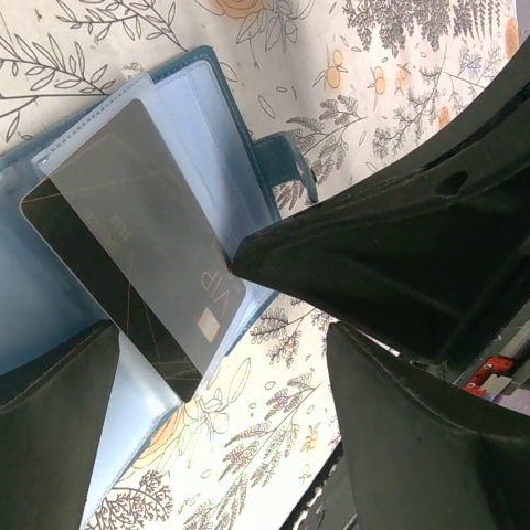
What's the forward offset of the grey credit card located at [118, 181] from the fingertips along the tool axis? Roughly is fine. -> 0.03 m.
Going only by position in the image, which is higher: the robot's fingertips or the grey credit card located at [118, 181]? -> The grey credit card located at [118, 181].
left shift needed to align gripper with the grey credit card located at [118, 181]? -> Yep.
